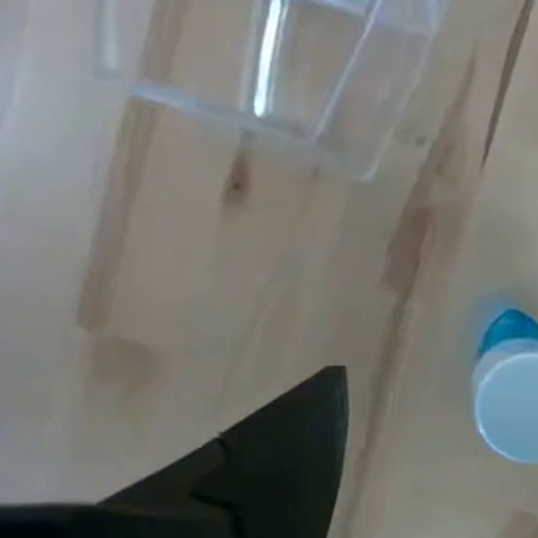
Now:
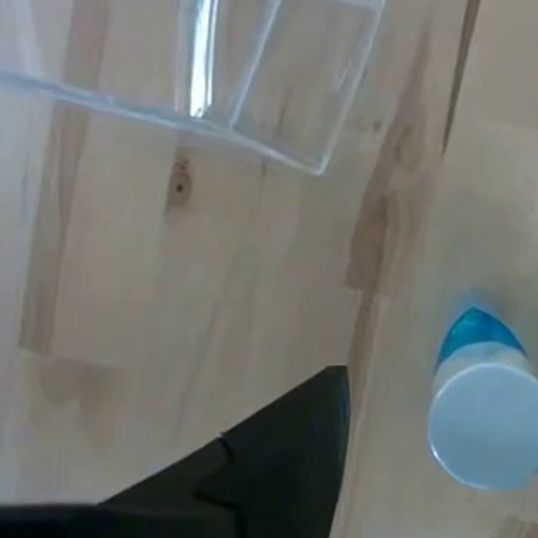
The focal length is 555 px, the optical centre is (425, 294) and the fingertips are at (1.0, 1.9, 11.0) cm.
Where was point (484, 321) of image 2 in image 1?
[520, 320]
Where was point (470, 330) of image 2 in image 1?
[508, 327]
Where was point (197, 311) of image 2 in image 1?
[243, 302]
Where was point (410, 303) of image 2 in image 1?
[441, 307]
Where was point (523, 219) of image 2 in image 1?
out of view
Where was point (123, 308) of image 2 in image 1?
[176, 295]
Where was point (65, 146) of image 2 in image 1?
[134, 138]
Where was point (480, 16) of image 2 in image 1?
[523, 47]
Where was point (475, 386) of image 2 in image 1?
[517, 374]
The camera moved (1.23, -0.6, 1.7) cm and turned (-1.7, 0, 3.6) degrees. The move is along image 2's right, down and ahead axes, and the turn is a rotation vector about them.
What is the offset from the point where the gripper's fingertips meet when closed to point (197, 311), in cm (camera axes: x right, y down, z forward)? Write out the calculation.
Same point in image 1: (243, 302)
Lens distortion: small
Corrected for the turn = (243, 302) rotated by (1.7, 0, -3.6) degrees = (243, 297)
Parallax in x = 243 − 197 = 46 px
Pixels from centre = 243 − 425 = -182 px
Depth = (focal length × move right − pixels from centre × move ahead) / parallax = (555 × 1.23 − (-182) × 1.7) / 46 = (682.65 − (-309.4)) / 46 = 992.05 / 46 = 21.6 cm
Right of the camera = (x − centre x) × depth / focal length = (197 − 425) × 21.6 / 555 = -8.9 cm
Down from the camera = (y − centre y) × depth / focal length = (311 − 294) × 21.6 / 555 = 0.7 cm
Offset = (right, down, depth) − fingertips = (-8.9, 0.7, 21.6) − (1.0, 1.9, 11.0) = (-9.9, -1.2, 10.6) cm
Between the fingers? no
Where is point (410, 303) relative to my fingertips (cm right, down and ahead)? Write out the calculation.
Same point in image 1: (441, 307)
Lens distortion: small
Corrected for the turn = (441, 307) rotated by (1.7, 0, -3.6) degrees = (441, 290)
Parallax in x = 441 − 410 = 31 px
Pixels from centre = 441 − 425 = 16 px
Depth = (focal length × move right − pixels from centre × move ahead) / parallax = (555 × 1.23 − 16 × 1.7) / 31 = (682.65 − 27.2) / 31 = 655.45 / 31 = 21.1 cm
Right of the camera = (x − centre x) × depth / focal length = (410 − 425) × 21.1 / 555 = -0.6 cm
Down from the camera = (y − centre y) × depth / focal length = (303 − 294) × 21.1 / 555 = 0.3 cm
Offset = (right, down, depth) − fingertips = (-0.6, 0.3, 21.1) − (1.0, 1.9, 11.0) = (-1.6, -1.6, 10.1) cm
Between the fingers? no
